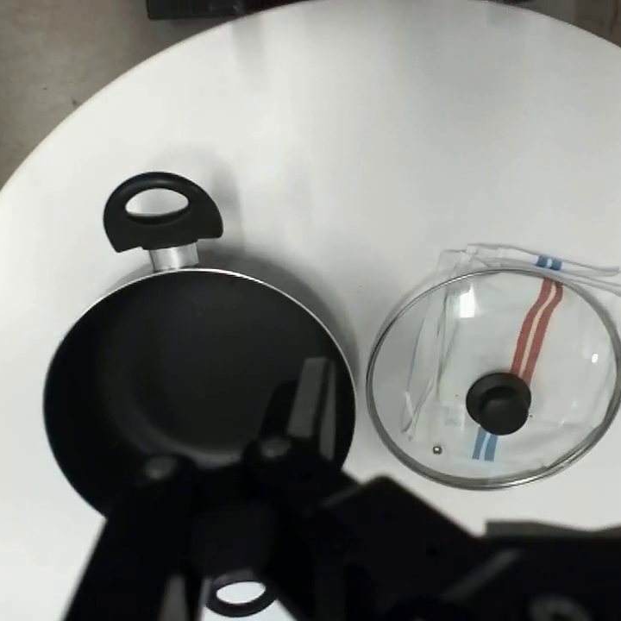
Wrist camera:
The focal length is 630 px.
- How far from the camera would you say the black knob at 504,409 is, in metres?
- approximately 0.58 metres
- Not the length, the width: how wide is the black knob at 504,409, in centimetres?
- approximately 6 centimetres
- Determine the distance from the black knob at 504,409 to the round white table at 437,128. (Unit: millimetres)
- approximately 260 millimetres
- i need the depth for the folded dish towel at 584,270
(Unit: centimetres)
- approximately 61 centimetres
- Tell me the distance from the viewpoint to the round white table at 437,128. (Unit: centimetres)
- approximately 56 centimetres
